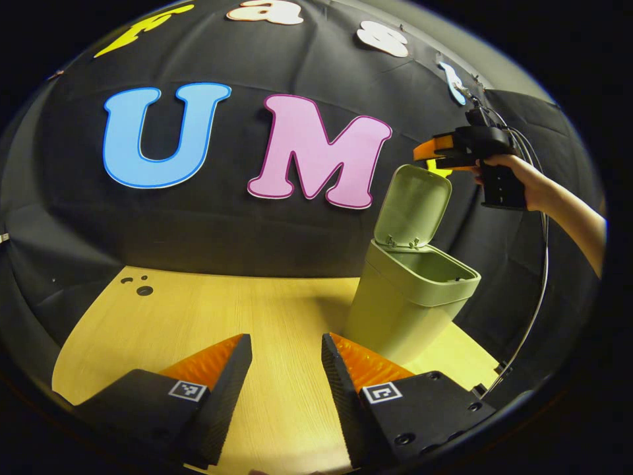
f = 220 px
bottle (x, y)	Not in this picture.
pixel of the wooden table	(233, 316)
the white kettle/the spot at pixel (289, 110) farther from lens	Not in the image.
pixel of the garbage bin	(411, 297)
